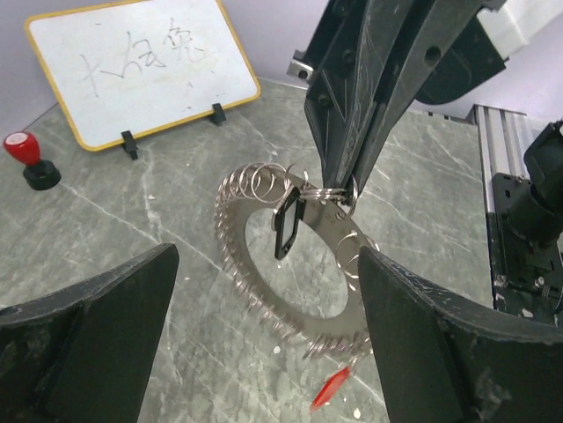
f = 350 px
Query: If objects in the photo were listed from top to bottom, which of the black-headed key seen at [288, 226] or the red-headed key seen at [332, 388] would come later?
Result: The red-headed key.
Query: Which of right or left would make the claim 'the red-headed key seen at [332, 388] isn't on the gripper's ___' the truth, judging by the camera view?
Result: Left.
